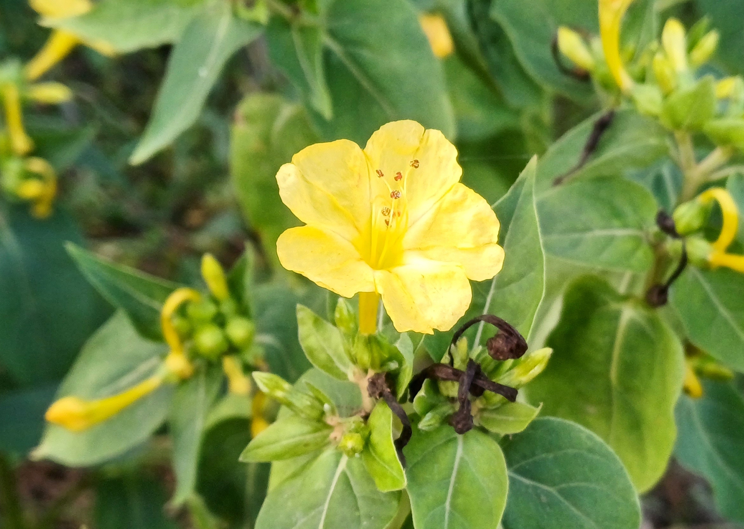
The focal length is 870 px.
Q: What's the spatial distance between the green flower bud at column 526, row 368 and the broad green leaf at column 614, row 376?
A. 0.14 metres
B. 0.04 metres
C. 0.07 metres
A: B
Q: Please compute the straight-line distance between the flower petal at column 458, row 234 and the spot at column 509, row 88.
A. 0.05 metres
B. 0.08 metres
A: B
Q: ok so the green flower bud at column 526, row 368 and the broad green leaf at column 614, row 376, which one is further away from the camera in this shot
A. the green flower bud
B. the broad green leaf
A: B
